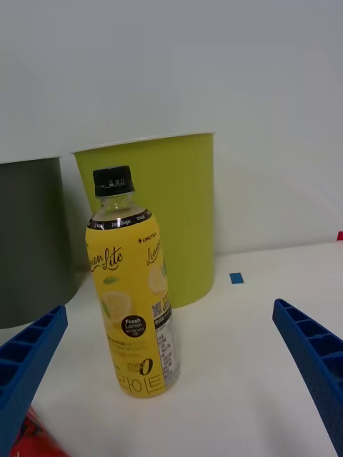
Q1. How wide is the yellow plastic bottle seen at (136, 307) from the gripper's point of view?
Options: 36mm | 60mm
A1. 60mm

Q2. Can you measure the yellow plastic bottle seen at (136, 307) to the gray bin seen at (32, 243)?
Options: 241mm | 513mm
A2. 241mm

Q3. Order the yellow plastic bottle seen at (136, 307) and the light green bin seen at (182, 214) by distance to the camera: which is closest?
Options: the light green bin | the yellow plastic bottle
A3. the yellow plastic bottle

